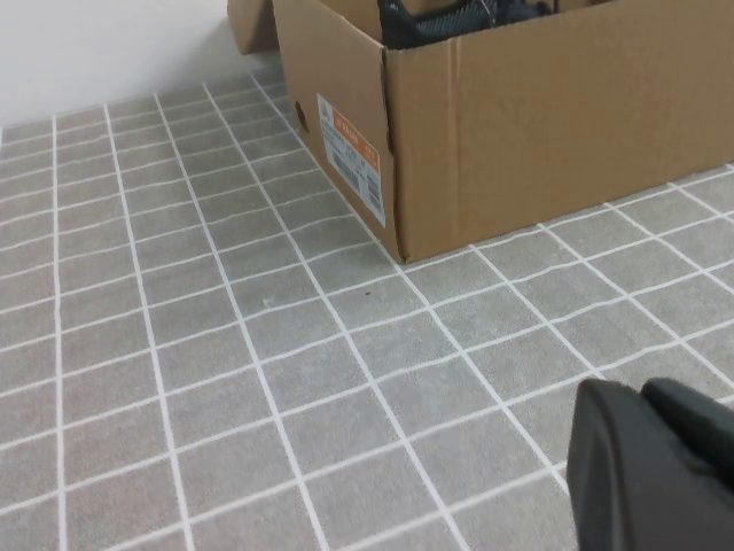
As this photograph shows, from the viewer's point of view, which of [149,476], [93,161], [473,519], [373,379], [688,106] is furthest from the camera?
[93,161]

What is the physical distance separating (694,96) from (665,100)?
22 mm

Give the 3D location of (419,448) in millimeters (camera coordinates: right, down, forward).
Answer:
(24, 69, 305)

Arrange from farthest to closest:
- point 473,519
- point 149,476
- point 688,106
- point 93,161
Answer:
point 93,161 > point 688,106 > point 149,476 > point 473,519

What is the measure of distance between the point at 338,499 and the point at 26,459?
149 mm

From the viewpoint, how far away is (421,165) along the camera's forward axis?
37.8cm

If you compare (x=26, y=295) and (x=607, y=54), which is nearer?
(x=607, y=54)

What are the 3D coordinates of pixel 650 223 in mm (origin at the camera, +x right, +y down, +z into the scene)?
(175, -41, 428)

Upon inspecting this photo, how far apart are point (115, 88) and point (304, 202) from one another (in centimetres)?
32.1

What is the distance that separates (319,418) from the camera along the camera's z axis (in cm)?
32.5

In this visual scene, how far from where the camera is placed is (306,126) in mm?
542

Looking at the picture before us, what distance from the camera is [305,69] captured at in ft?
1.611

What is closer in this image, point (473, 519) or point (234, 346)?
point (473, 519)

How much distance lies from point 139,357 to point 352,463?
0.141 metres

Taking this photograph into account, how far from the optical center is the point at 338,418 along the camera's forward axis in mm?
323

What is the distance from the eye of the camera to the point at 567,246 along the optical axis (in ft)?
1.369

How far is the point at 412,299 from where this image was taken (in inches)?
15.35

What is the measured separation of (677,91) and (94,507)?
38.3 cm

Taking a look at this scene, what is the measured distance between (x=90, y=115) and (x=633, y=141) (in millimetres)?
499

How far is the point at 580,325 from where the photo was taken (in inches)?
14.13

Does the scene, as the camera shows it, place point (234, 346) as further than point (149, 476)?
Yes

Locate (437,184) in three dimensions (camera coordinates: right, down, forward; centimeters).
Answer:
(4.1, -6.0, 38.9)

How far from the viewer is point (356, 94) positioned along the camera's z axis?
0.397 metres
